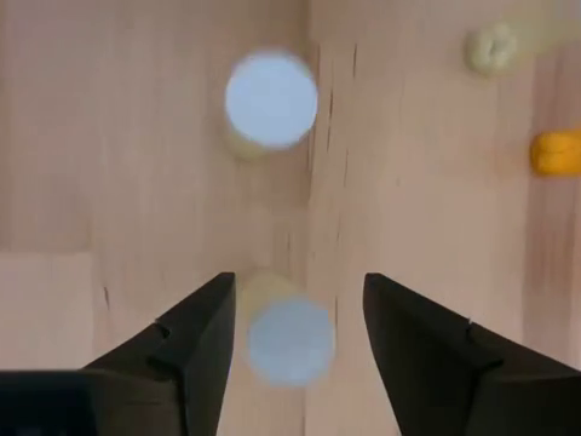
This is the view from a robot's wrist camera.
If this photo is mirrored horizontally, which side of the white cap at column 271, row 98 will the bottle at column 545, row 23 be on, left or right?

left

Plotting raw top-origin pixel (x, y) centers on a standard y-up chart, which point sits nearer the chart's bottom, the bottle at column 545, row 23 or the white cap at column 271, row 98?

the bottle

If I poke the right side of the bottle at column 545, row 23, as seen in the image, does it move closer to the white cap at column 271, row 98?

yes

